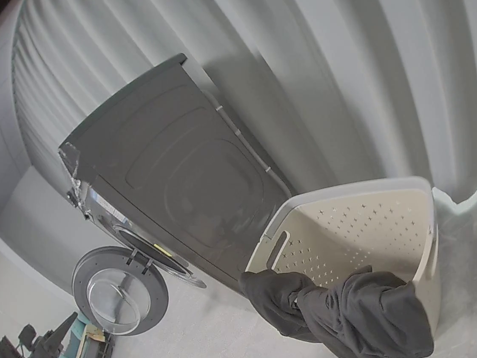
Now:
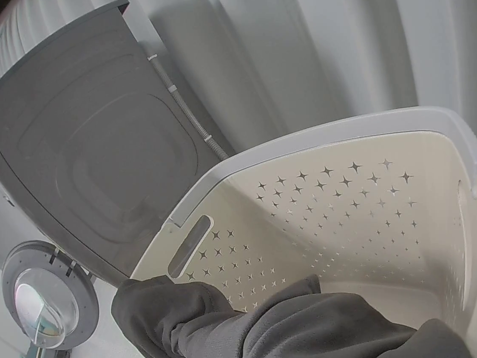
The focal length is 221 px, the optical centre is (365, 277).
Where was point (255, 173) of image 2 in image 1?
[317, 205]
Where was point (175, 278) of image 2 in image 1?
[275, 270]
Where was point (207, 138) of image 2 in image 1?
[267, 169]
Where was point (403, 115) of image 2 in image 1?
[406, 181]
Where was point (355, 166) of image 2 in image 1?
[380, 204]
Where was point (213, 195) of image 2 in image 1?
[289, 218]
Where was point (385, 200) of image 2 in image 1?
[398, 222]
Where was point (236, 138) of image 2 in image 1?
[286, 167]
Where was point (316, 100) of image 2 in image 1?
[347, 137]
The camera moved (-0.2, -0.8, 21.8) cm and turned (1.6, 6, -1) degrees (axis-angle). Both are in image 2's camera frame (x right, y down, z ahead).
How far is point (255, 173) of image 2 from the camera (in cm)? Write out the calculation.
Same point in image 1: (317, 205)
Lens distortion: too large to triangulate
Estimated depth ≈ 30.1 cm
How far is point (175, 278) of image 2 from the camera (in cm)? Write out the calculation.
Same point in image 1: (275, 270)
Lens distortion: too large to triangulate
Estimated depth ≈ 25.8 cm
